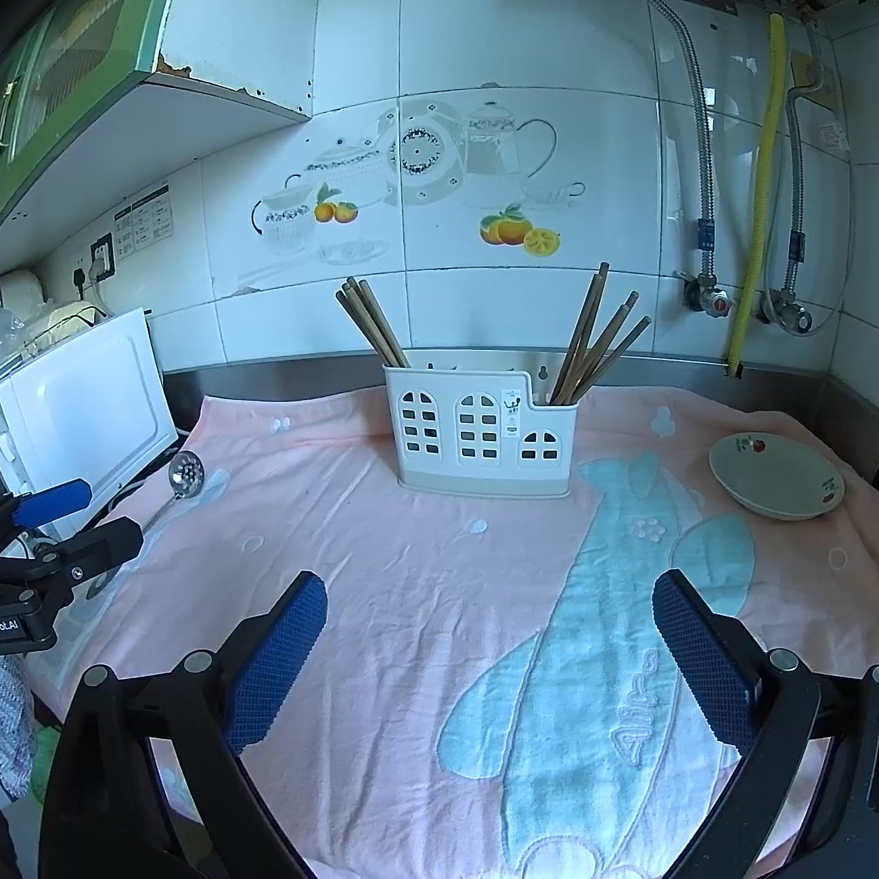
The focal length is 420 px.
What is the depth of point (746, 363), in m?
0.50
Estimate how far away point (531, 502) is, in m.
0.44
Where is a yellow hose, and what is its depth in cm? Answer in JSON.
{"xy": [756, 214], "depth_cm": 36.6}
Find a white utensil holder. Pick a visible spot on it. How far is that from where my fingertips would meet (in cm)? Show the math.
Where the fingertips would meet: at (490, 574), depth ≈ 12.9 cm
White utensil holder: at (474, 428), depth ≈ 41.1 cm
Ahead = object depth - fingertip depth = 41.1 - 12.9 = 28.2 cm
Right of the fingertips ≈ -1.3 cm
Down from the fingertips ≈ -6.7 cm
Total distance = sqrt(ahead^2 + right^2 + down^2) = sqrt(28.2^2 + (-1.3)^2 + (-6.7)^2) = 29.0 cm
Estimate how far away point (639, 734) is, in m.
0.21
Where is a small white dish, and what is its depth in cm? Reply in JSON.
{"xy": [783, 480], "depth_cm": 42.7}
